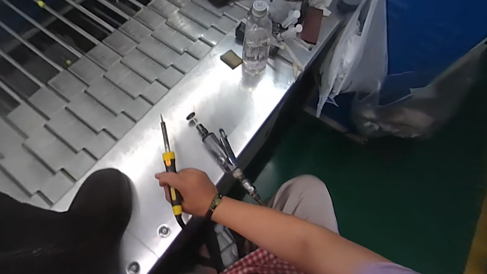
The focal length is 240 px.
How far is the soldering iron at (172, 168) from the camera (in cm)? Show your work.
Edges: (161, 114), (180, 226)
Actual size across the view ≈ 22.7 cm
Size in pixels = √((180 - 161)² + (226 - 114)²) = 114 px
Depth = focal length × actual size / size in pixels = 240 × 22.7 / 114 = 47.8 cm
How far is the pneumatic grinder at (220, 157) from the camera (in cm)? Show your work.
Edges: (194, 112), (250, 196)
Actual size across the view ≈ 22.4 cm
Size in pixels = √((250 - 194)² + (196 - 112)²) = 101 px
Depth = focal length × actual size / size in pixels = 240 × 22.4 / 101 = 53.2 cm
